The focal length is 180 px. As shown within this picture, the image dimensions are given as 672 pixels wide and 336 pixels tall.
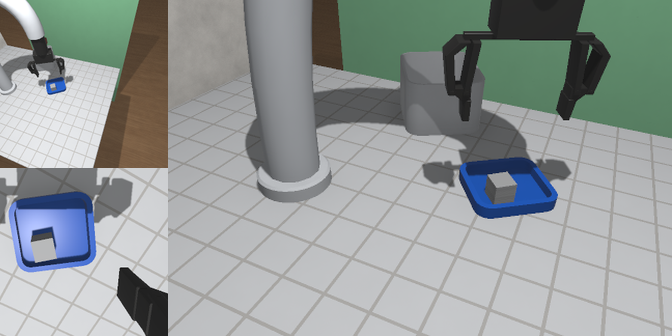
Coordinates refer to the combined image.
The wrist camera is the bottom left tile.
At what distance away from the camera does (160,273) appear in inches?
11.61

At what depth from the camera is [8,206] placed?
0.686 feet

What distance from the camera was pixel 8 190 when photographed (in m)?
0.202

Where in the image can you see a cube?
(43,247)

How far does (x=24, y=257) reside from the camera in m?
0.236

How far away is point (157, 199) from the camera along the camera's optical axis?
25.2 cm

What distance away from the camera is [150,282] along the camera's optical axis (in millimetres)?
297

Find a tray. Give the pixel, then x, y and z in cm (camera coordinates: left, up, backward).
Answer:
[58, 221], at (3.5, 4.0, -22.9)

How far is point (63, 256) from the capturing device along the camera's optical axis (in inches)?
9.80
